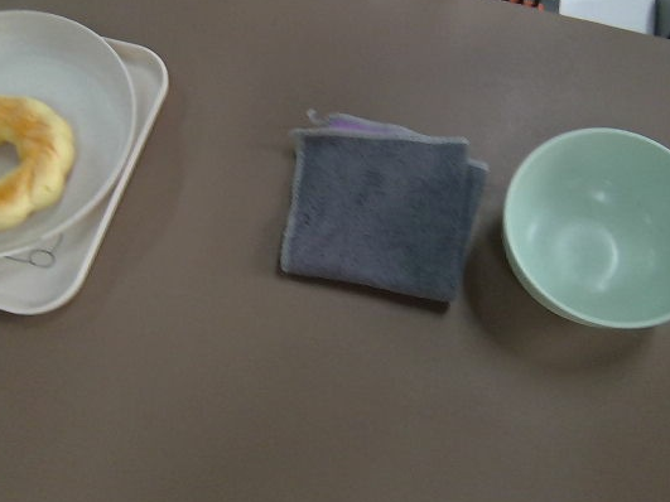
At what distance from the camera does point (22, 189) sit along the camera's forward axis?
15.61 inches

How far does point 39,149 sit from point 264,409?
0.777 feet

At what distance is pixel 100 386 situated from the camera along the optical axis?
15.02 inches

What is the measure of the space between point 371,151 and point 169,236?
15.7 centimetres

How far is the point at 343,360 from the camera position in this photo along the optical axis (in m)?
0.38

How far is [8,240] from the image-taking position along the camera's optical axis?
0.41m

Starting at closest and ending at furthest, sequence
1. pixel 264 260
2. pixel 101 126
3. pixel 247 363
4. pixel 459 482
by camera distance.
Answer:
pixel 459 482 < pixel 247 363 < pixel 264 260 < pixel 101 126

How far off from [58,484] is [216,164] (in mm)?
237

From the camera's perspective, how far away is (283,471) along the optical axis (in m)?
0.36

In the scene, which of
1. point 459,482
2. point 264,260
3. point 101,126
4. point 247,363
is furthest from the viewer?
point 101,126

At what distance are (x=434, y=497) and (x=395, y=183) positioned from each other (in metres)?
0.21

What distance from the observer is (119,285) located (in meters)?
0.40

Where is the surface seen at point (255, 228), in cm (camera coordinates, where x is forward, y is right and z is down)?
(41.8, -5.7, -1.6)

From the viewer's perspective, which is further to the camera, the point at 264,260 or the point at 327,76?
the point at 327,76

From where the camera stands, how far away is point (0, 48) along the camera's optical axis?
17.74 inches

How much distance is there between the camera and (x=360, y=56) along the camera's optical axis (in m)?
0.47

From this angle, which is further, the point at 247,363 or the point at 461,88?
the point at 461,88

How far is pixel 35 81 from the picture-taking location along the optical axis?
0.46m

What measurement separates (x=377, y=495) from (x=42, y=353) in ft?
0.78

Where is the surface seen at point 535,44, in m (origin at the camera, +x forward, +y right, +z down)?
(0.471, 0.162, -0.167)

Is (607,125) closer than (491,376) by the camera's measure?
No

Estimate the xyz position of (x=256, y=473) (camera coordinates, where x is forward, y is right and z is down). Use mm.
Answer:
(361, -49, 138)

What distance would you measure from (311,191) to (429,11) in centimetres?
19.0
